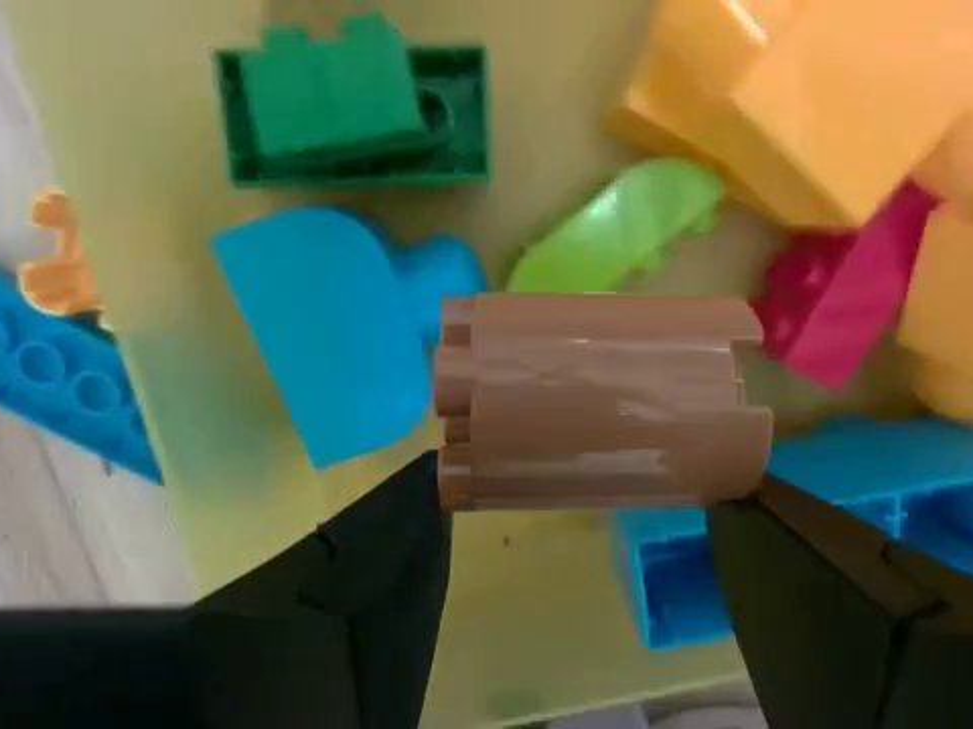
Prompt: Set the gripper width for the brown curved block at pixel (596,414): how wide is it? (in meters) Answer in JSON.
Response: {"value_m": 0.028}

Prompt: From the image, estimate how long the brown curved block at pixel (596,414) really is. (in meters) Answer in JSON.
Response: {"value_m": 0.040}

